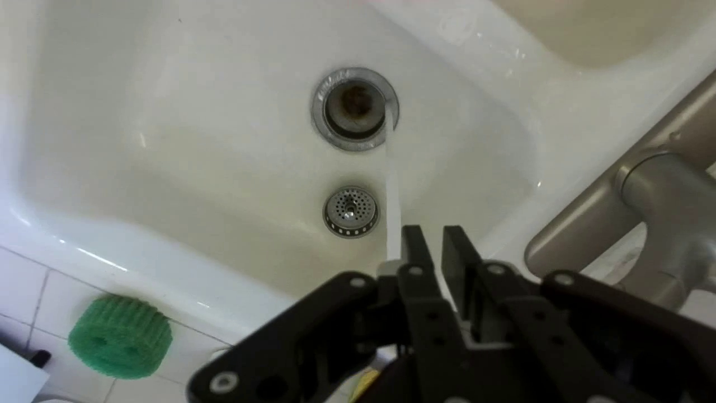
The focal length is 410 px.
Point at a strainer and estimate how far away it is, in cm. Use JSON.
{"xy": [351, 207], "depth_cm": 60.9}
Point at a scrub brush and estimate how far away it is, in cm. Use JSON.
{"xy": [120, 336], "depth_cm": 44.0}
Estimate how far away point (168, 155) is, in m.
0.577
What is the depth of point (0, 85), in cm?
38.0
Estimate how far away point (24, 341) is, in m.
0.519
